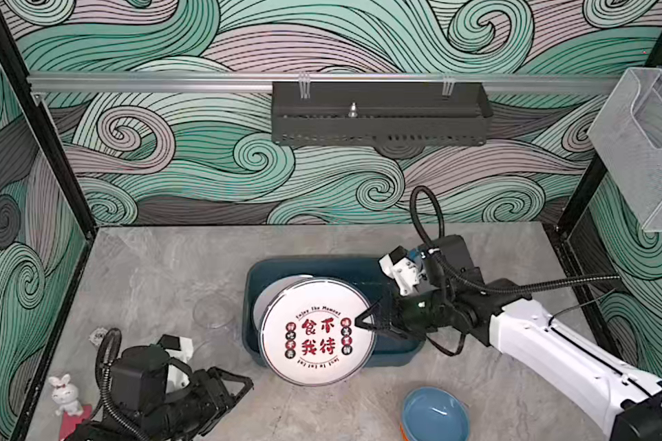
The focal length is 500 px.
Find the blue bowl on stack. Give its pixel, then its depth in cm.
(434, 420), 86.0 cm
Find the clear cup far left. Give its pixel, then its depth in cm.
(212, 314), 106.0 cm
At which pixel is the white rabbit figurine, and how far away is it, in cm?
(62, 395), 86.3 cm
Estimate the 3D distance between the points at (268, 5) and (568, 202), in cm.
84.7
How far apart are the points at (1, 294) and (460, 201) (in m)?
1.029
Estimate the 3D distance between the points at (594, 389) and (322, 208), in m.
0.842
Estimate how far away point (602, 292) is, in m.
1.155
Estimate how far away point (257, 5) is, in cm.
89.2
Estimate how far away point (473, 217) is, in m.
1.280
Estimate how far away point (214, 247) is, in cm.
121.9
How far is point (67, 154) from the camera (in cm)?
112.6
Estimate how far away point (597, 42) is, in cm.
94.8
